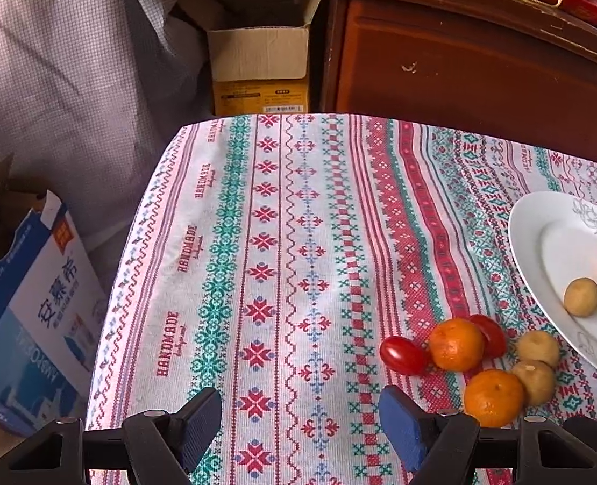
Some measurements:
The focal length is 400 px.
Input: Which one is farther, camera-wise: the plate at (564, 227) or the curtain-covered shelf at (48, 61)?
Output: The curtain-covered shelf.
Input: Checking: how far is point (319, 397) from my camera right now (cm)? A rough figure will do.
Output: 19 cm.
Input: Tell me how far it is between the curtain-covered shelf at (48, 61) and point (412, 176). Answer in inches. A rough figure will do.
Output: 16 in.
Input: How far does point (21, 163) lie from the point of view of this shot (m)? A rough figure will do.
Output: 0.41 m.
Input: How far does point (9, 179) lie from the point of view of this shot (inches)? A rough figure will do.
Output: 16 in.
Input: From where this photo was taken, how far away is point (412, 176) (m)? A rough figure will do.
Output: 0.34 m.
